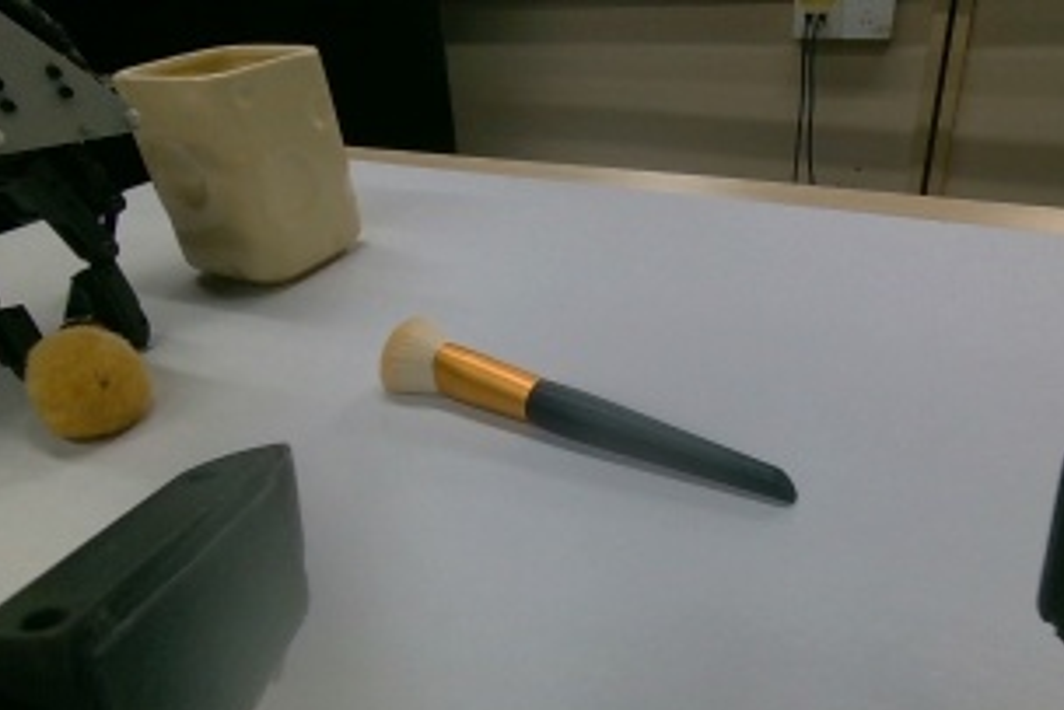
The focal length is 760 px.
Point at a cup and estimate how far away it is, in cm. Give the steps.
Position in the image: (239, 124)
Edges: (159, 188), (338, 137)
Span in pixels = √((338 - 159)² + (188 - 137)²) = 186 px
Actual span ≈ 9.4 cm
Depth = focal length × actual span / span in pixels = 760 × 9.4 / 186 = 38.4 cm
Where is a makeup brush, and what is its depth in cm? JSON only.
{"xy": [428, 365], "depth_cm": 29.6}
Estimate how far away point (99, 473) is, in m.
0.280
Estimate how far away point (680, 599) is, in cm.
21.0
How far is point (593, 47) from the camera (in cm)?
153.6
